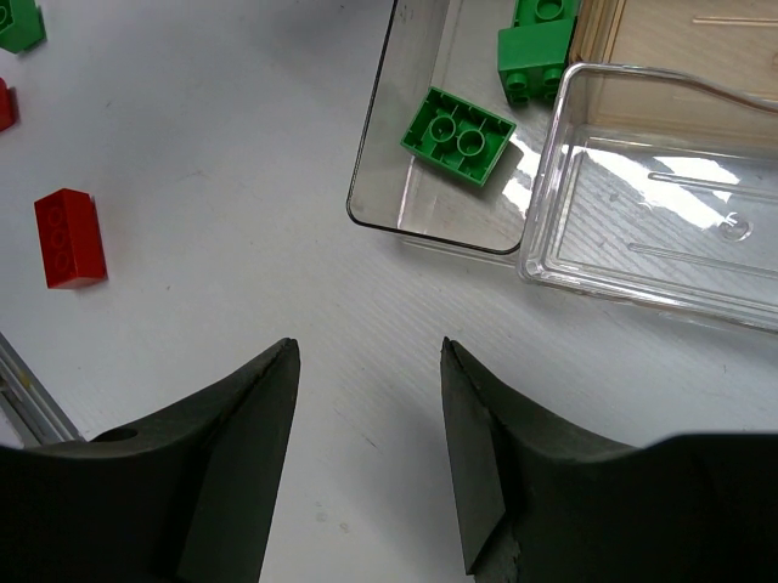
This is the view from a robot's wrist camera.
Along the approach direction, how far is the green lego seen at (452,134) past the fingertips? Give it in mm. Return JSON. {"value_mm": 123}
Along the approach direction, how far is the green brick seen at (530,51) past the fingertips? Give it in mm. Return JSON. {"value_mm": 134}
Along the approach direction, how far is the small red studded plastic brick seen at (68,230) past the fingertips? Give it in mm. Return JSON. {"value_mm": 156}
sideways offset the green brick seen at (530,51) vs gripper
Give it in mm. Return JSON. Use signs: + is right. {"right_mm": 67}
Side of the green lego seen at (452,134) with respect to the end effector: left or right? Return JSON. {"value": "right"}
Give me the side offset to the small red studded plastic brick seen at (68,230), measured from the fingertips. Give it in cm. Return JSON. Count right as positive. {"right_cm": -21.3}
